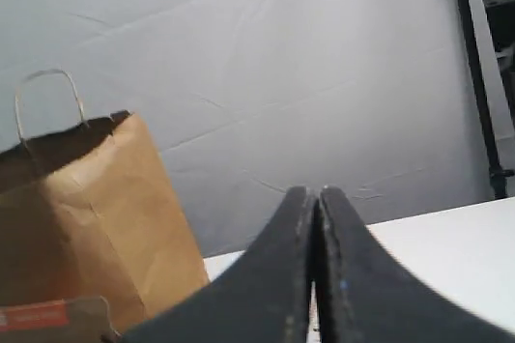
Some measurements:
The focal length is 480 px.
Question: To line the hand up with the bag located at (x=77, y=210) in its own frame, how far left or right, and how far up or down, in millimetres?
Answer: left by 185; down by 136

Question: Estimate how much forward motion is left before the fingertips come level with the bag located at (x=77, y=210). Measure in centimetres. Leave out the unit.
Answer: 23.9

